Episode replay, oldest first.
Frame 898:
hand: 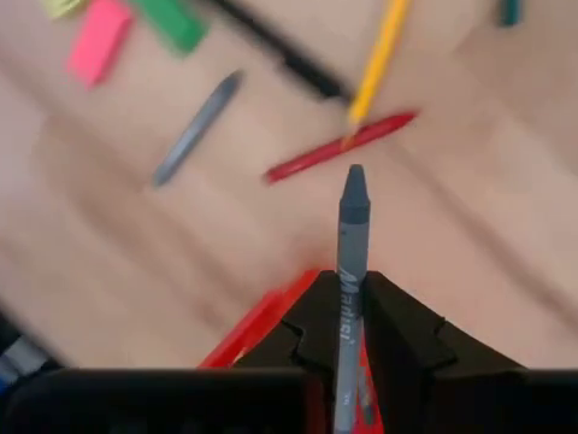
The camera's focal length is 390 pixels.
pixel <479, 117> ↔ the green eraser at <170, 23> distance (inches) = 6.4
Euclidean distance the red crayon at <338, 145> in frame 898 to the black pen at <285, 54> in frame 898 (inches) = 2.0
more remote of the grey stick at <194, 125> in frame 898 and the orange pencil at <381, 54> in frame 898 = grey stick
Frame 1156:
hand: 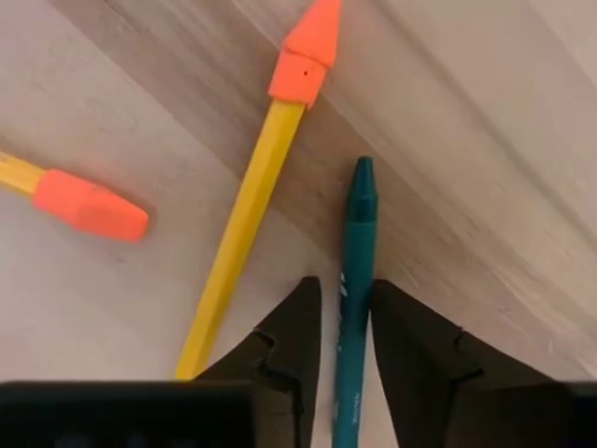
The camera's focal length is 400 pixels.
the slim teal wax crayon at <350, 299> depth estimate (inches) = 3.8
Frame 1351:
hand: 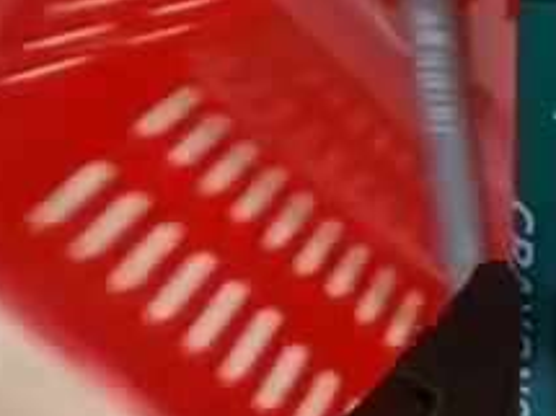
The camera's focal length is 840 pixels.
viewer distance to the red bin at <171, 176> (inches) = 5.5
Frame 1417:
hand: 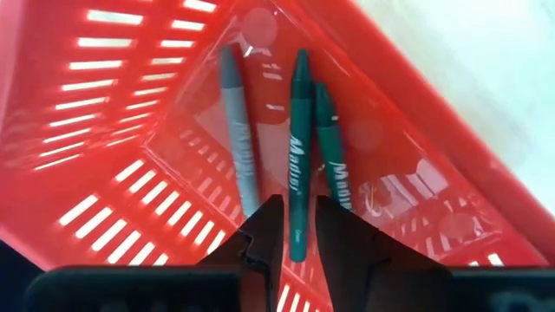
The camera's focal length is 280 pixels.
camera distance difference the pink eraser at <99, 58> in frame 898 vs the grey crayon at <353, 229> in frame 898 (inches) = 5.1
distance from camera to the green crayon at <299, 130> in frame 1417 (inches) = 3.7
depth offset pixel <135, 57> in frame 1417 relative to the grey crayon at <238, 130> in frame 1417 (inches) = -0.9
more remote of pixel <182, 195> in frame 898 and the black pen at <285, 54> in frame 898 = pixel <182, 195> in frame 898
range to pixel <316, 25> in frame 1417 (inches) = 3.2
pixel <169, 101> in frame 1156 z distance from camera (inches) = 3.4
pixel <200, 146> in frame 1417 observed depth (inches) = 4.5
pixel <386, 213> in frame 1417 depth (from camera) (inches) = 4.2
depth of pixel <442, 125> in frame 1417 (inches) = 3.5
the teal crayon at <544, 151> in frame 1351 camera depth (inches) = 3.5
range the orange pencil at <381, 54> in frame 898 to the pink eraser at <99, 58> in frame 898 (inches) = 6.2
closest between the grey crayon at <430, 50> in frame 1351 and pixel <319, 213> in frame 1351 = grey crayon at <430, 50> in frame 1351
